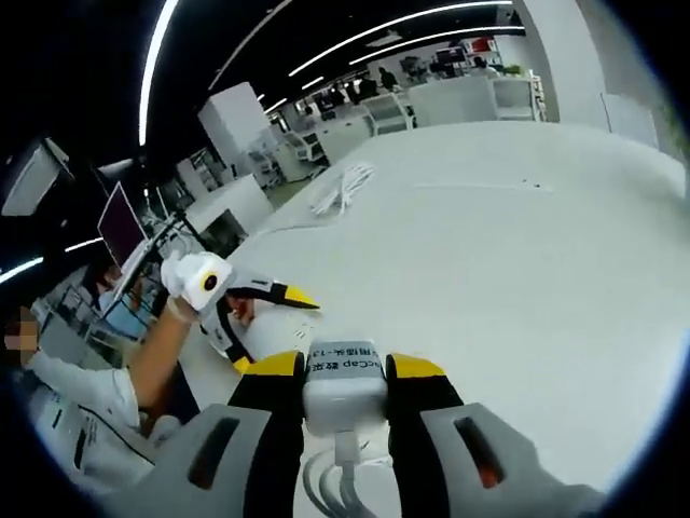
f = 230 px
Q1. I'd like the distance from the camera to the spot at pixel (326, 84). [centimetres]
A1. It's roughly 403.5 centimetres from the lens.

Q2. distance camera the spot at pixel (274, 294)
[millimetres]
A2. 292 millimetres or so.

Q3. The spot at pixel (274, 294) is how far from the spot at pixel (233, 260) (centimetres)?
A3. I'd say 35.9 centimetres.

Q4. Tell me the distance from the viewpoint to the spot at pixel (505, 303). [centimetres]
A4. Close to 19.9 centimetres.

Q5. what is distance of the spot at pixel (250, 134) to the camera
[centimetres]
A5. Close to 377.1 centimetres.

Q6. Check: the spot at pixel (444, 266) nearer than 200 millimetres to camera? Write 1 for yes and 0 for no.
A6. 0

